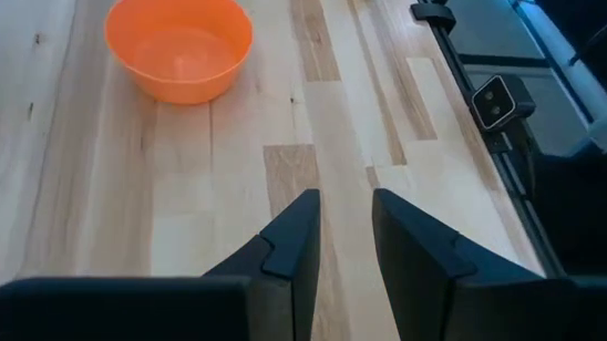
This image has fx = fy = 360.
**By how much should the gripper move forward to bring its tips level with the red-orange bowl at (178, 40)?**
Still 0.27 m.

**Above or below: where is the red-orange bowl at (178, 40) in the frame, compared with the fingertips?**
In the frame, the red-orange bowl at (178, 40) is above the fingertips.

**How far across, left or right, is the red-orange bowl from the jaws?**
Around 0.14 m left.

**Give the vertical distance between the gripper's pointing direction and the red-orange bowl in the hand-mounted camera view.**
A correction of 0.03 m up.

